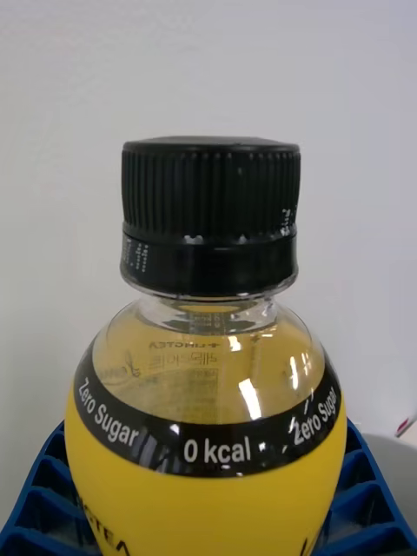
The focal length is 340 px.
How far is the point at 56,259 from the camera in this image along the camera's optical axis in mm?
249

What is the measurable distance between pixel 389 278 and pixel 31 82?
0.37 metres

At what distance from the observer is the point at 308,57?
0.902 ft

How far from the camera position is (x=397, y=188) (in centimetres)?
34.3

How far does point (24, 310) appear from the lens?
0.25m

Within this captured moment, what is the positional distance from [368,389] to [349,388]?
33 mm

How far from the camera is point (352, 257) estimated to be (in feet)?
1.11

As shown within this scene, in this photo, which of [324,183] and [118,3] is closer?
[118,3]

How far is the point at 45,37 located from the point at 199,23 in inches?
4.17

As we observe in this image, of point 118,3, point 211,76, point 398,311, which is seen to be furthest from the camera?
point 398,311

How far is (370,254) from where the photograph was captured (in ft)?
1.15

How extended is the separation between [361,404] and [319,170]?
27.6cm

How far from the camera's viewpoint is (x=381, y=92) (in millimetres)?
304

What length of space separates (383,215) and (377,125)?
8.7cm

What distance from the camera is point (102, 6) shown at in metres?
0.22

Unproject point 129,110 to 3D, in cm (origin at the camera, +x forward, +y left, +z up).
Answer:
(24.5, 5.6, 12.2)

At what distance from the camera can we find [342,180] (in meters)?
0.32

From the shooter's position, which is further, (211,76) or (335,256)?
(335,256)

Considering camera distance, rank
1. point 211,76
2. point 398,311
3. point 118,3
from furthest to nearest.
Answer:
point 398,311, point 211,76, point 118,3

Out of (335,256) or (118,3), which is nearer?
(118,3)

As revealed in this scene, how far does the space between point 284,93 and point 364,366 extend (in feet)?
0.98

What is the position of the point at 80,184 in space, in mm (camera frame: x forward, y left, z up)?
(243, 91, 68)

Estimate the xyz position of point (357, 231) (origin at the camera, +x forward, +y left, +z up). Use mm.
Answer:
(339, -150, 48)
